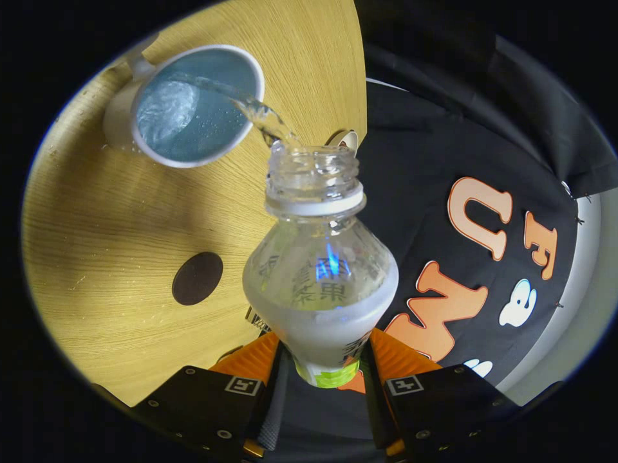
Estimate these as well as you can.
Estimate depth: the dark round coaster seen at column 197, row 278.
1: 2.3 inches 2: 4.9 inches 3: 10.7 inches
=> 3: 10.7 inches
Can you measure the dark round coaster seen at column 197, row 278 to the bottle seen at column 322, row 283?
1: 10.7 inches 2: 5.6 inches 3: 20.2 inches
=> 1: 10.7 inches
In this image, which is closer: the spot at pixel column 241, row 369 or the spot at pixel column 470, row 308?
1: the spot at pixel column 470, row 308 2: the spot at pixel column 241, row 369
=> 2: the spot at pixel column 241, row 369
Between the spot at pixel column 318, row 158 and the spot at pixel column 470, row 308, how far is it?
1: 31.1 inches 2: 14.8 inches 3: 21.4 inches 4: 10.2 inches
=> 1: 31.1 inches
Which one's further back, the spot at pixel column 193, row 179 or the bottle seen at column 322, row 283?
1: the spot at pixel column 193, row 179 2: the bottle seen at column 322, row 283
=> 1: the spot at pixel column 193, row 179
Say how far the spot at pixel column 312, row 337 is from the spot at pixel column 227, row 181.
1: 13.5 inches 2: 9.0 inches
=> 2: 9.0 inches
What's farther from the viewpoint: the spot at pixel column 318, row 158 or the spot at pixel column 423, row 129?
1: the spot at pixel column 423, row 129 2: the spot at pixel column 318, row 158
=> 1: the spot at pixel column 423, row 129
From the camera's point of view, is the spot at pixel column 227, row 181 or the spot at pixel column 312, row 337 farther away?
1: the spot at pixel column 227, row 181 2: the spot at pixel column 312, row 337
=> 1: the spot at pixel column 227, row 181
